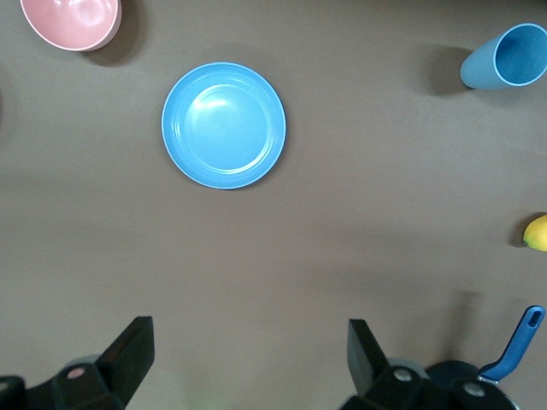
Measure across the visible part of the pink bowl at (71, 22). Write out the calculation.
Physical span ≈ 12.4 cm
Opposite edges: (31, 26), (119, 26)
Apparent span = 119 - 31 = 88 px
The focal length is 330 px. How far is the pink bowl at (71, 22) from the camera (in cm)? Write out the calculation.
Distance = focal length * physical span / apparent span = 330 * 12.4 / 88 = 46.5 cm
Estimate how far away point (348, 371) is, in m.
0.650
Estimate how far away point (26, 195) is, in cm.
57.3
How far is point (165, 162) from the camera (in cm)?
56.4
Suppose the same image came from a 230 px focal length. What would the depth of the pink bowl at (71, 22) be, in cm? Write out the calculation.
Distance = focal length * physical span / apparent span = 230 * 12.4 / 88 = 32.4 cm
